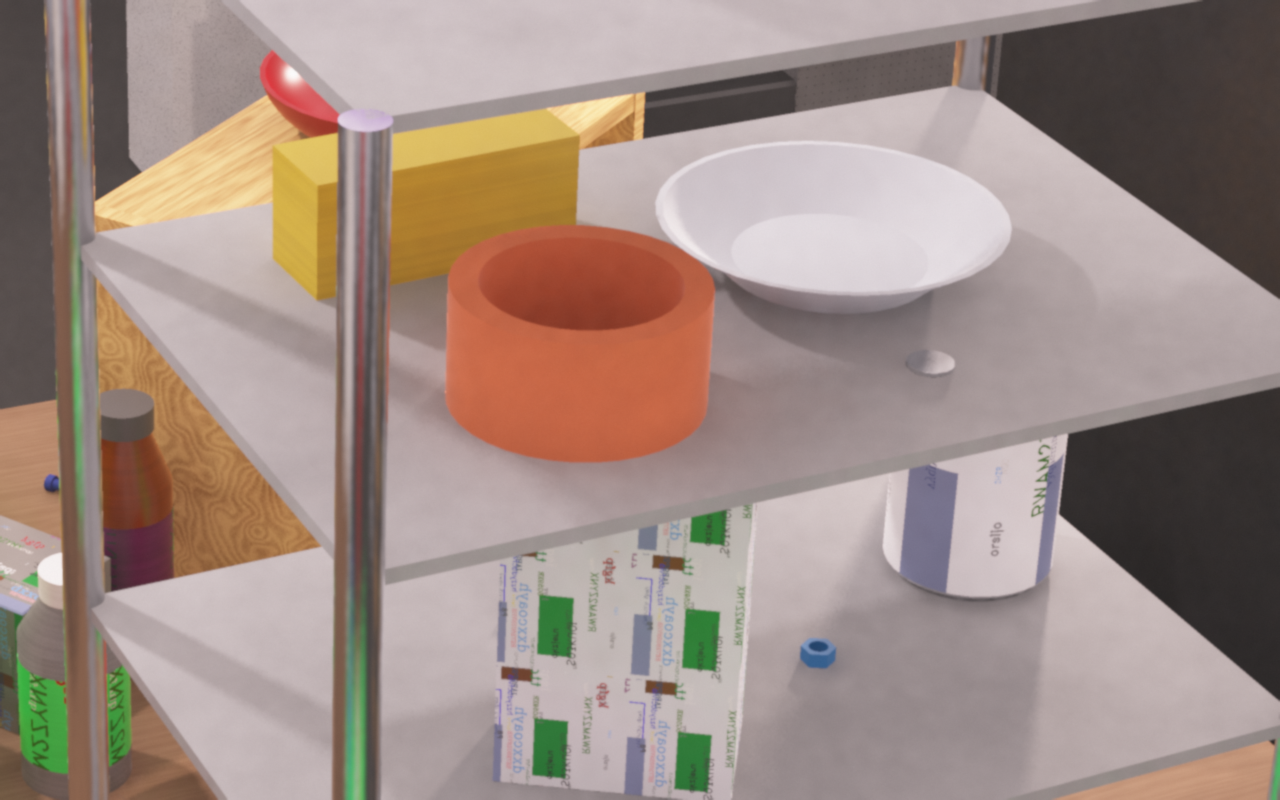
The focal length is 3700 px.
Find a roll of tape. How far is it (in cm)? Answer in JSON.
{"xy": [577, 371], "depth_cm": 131.4}
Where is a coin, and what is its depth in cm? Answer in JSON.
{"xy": [930, 363], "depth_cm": 140.9}
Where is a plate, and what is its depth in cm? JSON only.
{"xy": [833, 223], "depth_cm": 150.9}
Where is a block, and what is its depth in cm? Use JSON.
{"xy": [430, 194], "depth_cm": 144.0}
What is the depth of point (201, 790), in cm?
174.1
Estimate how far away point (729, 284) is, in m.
1.465
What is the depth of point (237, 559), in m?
1.860
